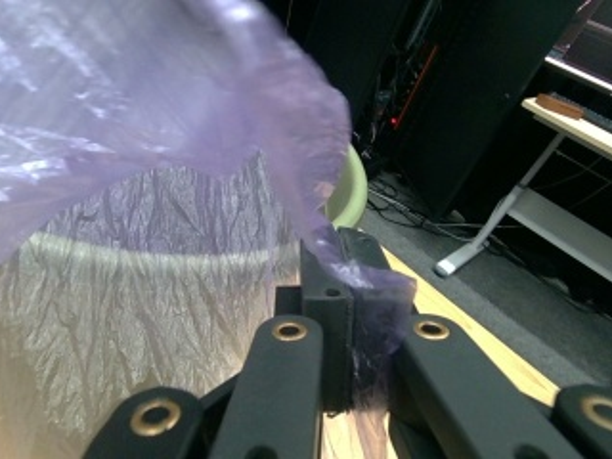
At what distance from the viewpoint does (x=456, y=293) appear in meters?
1.674

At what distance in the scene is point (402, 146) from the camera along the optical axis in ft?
7.051

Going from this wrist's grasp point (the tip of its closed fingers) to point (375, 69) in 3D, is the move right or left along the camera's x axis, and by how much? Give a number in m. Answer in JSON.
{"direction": "right", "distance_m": 0.255}

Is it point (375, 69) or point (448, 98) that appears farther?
point (448, 98)

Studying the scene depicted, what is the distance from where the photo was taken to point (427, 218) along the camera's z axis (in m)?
2.056

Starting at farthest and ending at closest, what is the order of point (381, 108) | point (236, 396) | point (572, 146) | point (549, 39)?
point (381, 108) > point (572, 146) > point (549, 39) > point (236, 396)

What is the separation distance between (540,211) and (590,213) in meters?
0.198

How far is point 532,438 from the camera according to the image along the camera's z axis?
4.8cm

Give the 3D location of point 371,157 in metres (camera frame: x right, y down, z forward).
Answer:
(0.330, -0.361, 2.098)

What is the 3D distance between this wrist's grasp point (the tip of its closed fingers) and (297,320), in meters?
0.041

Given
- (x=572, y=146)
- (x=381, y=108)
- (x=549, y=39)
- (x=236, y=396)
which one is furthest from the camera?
(x=381, y=108)

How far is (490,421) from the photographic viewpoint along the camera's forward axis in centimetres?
5.2

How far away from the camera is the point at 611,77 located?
151.9cm

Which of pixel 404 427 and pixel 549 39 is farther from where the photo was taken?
pixel 549 39

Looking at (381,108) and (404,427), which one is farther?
(381,108)

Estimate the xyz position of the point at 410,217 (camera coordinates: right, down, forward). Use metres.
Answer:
(0.502, -0.060, 2.020)

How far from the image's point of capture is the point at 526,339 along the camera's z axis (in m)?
1.600

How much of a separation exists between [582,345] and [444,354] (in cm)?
201.2

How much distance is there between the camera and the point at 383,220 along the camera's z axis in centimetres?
192.0

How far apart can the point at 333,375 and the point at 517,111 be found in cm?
190.6

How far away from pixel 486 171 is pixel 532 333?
0.720 metres

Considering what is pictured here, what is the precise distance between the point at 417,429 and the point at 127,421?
0.047 m

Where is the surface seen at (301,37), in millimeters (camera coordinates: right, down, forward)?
(-19, -731, 1576)

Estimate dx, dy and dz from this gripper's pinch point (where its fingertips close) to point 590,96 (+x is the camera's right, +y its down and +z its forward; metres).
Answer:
(1.060, -0.507, 1.457)

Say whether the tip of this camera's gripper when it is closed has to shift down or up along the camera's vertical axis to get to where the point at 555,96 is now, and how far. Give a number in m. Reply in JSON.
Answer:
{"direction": "up", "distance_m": 0.487}

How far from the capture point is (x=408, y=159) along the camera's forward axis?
6.881 feet

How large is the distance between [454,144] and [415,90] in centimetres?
39.7
